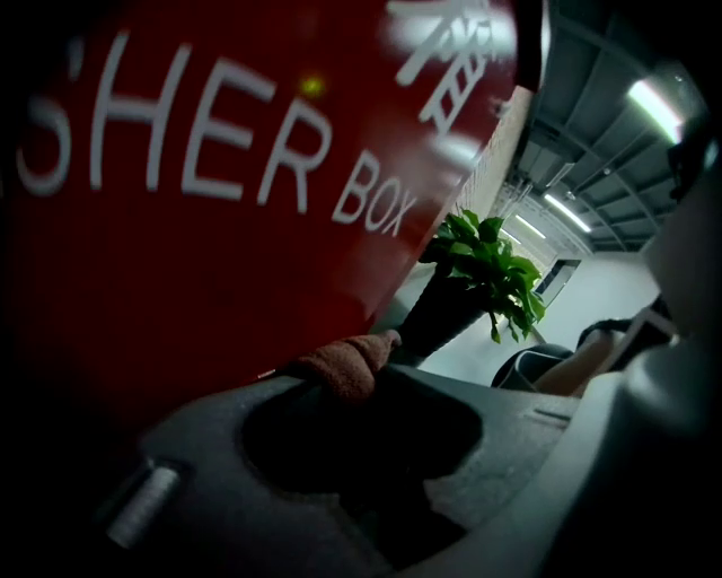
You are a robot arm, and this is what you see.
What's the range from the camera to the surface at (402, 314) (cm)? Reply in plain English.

Roughly 92.9 centimetres from the viewpoint.

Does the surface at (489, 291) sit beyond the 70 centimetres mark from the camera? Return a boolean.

False

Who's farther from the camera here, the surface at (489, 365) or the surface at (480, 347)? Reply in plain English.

That's the surface at (480, 347).

